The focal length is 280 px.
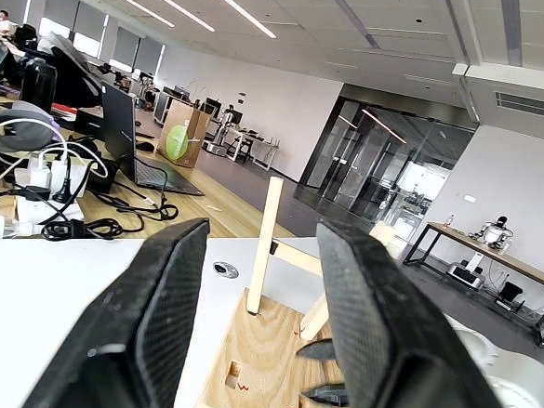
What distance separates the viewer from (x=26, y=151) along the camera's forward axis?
551mm

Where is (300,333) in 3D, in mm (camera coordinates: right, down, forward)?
(45, 205, 438)

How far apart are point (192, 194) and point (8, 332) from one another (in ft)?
2.37

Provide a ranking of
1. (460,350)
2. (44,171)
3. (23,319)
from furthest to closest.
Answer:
(44,171)
(23,319)
(460,350)

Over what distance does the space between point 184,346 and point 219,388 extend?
273mm

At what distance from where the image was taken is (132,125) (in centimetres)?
76.5

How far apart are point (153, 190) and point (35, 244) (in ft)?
1.51

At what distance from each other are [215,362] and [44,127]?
0.58m

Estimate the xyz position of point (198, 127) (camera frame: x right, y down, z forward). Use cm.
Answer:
(-34.5, -35.6, 133.1)

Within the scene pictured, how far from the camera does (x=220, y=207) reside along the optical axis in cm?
99.7

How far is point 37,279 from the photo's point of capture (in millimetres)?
361

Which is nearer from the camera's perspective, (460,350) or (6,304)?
(460,350)

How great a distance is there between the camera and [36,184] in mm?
517

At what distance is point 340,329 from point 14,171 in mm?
706

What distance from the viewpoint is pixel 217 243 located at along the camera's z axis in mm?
686

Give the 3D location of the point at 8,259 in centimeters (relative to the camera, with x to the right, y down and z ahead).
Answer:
(-36.0, 7.7, 37.1)

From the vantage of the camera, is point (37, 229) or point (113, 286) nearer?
point (113, 286)

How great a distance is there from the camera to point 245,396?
0.30 metres

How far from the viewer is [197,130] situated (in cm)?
133.3

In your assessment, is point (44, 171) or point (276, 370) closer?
point (276, 370)

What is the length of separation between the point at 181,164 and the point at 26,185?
83.8 centimetres

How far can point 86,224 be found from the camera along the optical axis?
0.50 meters

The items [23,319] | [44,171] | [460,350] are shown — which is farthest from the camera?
[44,171]
